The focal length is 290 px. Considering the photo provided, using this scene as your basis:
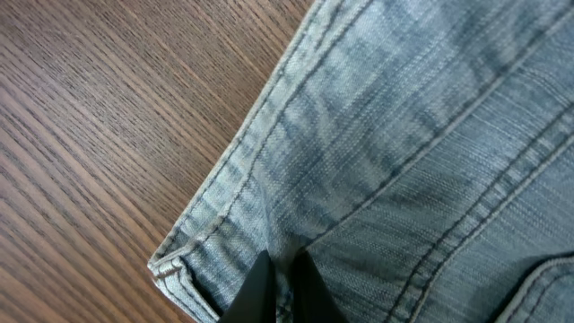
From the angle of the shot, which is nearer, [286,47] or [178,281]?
[286,47]

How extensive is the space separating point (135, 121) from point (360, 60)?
8.2 cm

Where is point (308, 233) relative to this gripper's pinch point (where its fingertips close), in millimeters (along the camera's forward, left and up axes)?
(15, -9, 7)

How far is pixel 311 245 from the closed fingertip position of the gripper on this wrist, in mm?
19

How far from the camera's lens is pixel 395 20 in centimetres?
9.2

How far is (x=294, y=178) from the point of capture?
105 mm

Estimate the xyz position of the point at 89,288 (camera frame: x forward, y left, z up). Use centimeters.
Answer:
(12.9, 8.9, -5.7)

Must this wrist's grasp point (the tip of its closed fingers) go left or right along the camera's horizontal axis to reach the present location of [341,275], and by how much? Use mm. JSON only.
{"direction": "right", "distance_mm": 22}

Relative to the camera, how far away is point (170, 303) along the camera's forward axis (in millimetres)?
130

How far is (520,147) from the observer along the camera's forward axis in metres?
0.101

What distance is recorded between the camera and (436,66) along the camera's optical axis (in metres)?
0.095

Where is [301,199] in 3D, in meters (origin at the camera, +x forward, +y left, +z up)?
(0.107, -0.005, -0.014)

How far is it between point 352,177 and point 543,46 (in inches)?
2.89

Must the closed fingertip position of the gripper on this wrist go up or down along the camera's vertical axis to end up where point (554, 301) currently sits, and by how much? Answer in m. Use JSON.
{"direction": "down", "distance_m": 0.023}

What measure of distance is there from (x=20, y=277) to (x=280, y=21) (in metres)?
0.156

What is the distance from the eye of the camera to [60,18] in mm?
97

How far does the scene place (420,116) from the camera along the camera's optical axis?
0.325ft

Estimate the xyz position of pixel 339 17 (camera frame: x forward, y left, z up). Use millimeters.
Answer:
(93, -16, 46)

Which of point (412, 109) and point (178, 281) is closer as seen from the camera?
point (412, 109)

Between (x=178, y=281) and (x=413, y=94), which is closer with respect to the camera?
(x=413, y=94)

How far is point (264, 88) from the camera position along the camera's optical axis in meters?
0.100

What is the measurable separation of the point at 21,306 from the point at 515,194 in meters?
0.215

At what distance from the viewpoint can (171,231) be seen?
0.117m

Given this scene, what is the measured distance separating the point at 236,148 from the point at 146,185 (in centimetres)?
4.0

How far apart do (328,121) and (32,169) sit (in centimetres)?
11.7
